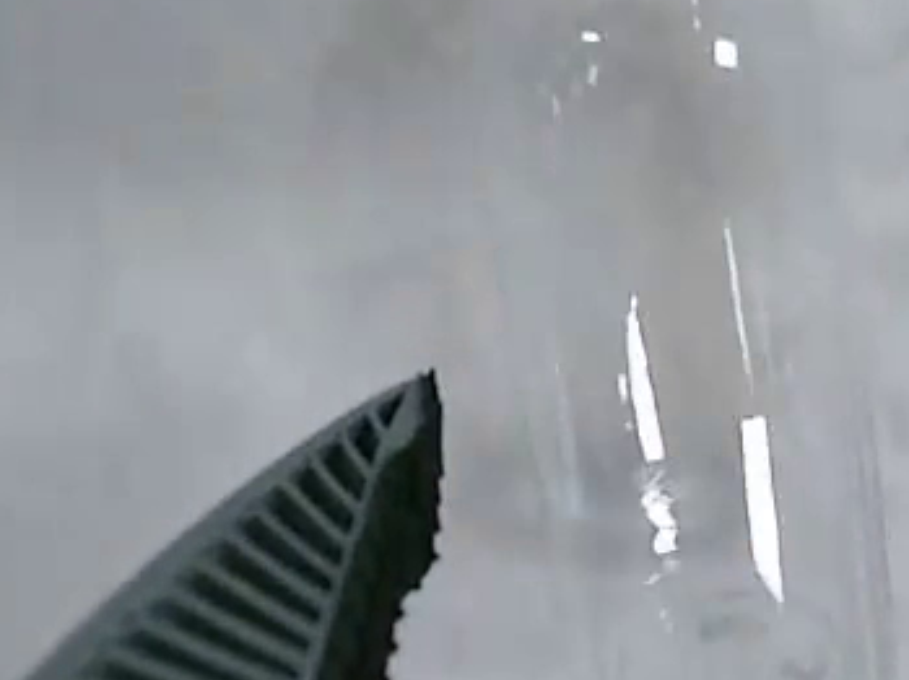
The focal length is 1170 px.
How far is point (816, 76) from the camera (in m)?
0.160
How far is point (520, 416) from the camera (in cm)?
16.9
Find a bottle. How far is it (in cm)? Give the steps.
Position in the image: (679, 291)
Edge pixels: (506, 291), (846, 244)
Apparent span = sqrt((846 - 506)^2 + (291 - 244)^2) = 343 px
Actual span: about 4.8 cm
Distance from the camera = focal length * actual span / apparent span = 1170 * 4.8 / 343 = 16.4 cm
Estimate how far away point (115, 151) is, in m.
0.157
